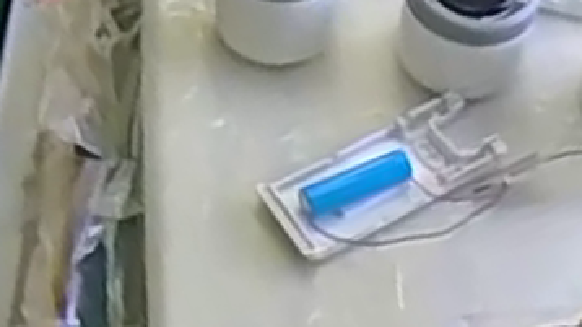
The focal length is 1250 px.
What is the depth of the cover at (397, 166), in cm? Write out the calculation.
Edge pixels: (290, 241), (498, 138)
Real span ≈ 9.9 cm
Span in the image = √((498 − 290)² + (241 − 138)²) = 232 px
Depth = focal length × real span / span in the image = 1250 × 9.9 / 232 = 53.3 cm
